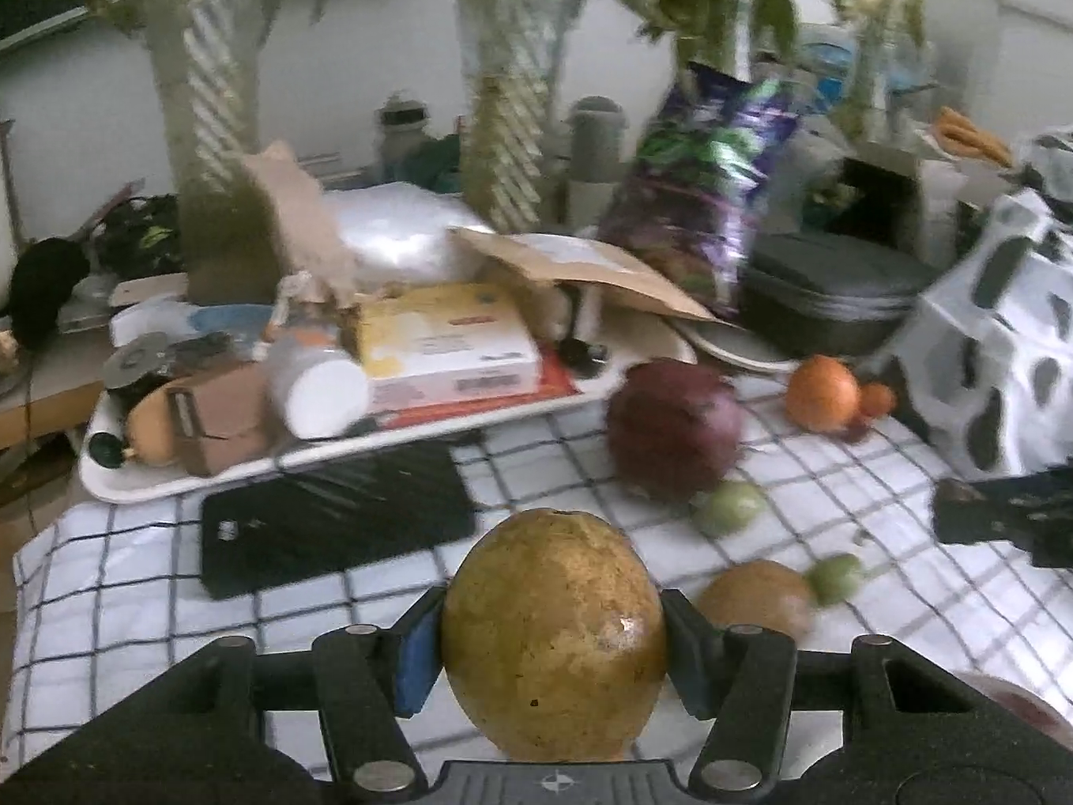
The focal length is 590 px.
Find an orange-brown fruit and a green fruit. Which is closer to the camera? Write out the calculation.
Orange-brown fruit: at (821, 398), depth ≈ 35.9 cm
Green fruit: at (728, 508), depth ≈ 29.2 cm
Compare the depths: 29.2 < 35.9
Closer: green fruit
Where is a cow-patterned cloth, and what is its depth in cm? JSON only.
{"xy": [1049, 348], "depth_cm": 35.2}
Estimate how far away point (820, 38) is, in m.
0.788
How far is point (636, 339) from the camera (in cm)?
43.6
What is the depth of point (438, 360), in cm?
35.1
